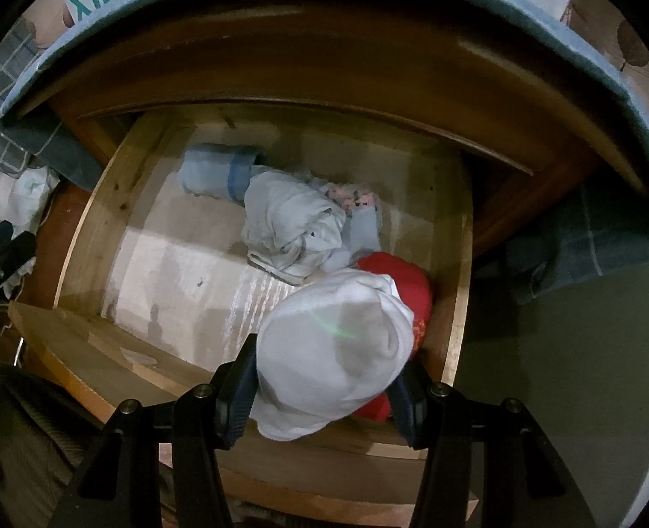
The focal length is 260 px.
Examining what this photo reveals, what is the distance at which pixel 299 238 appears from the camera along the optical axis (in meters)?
0.196

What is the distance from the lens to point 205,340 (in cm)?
21.7

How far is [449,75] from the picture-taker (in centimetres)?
8.0

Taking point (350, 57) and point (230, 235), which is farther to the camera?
point (230, 235)

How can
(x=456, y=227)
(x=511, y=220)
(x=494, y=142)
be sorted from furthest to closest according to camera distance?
(x=456, y=227) > (x=511, y=220) > (x=494, y=142)

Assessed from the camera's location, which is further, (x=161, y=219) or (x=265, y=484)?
(x=161, y=219)

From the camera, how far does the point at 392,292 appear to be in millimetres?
89

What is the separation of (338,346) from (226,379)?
1.62 inches

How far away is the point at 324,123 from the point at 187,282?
224 mm

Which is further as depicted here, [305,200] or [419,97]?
[305,200]

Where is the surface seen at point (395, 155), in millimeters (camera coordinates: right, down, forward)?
(81, -124, 276)

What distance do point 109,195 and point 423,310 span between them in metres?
0.330

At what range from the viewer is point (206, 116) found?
27.4 centimetres

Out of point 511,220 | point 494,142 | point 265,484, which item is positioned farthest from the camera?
point 511,220

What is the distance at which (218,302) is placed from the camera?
22.8 cm

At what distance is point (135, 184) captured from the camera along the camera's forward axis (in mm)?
248

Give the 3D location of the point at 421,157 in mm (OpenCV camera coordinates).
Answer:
(111, -122, 270)

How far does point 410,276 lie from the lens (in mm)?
188

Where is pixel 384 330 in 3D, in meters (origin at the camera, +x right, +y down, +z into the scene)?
(0.018, 0.019, 0.074)

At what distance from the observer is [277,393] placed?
0.089 metres

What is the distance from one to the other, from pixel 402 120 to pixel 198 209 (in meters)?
0.224

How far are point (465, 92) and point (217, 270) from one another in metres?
0.238

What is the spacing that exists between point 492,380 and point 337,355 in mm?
271
